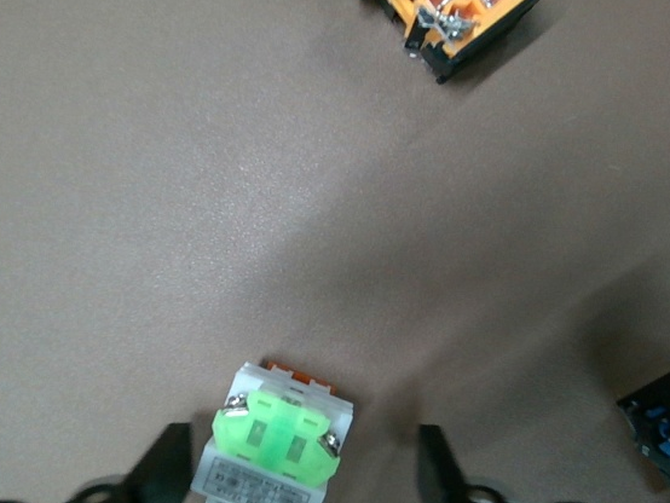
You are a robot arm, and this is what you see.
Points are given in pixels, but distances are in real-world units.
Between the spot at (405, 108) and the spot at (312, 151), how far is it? Best guess: 33 mm.
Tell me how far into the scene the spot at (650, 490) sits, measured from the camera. Close to 153 mm.
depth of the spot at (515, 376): The spot at (515, 376) sits about 154 mm away.
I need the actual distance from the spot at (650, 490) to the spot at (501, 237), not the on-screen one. roughly 98 mm
